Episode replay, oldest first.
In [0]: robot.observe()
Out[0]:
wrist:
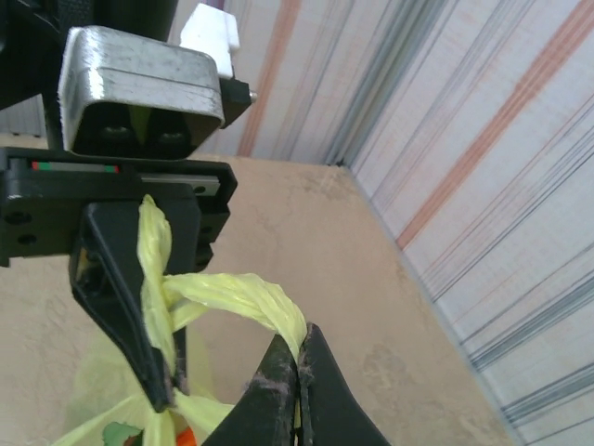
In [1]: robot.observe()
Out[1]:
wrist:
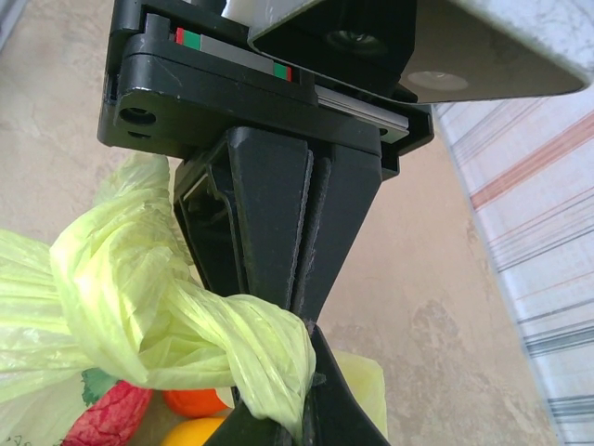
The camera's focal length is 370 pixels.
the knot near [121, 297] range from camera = 8 centimetres
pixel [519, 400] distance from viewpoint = 47 centimetres
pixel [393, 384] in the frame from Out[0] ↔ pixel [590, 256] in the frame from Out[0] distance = 31 centimetres
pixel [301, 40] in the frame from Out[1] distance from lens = 7 centimetres
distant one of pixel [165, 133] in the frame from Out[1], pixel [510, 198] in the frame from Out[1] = pixel [510, 198] in the frame from Out[1]
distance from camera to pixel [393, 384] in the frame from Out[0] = 51 centimetres
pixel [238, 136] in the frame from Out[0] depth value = 83 centimetres
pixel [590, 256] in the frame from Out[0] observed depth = 48 centimetres
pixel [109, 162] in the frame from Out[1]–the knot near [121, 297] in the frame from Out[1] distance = 37 centimetres
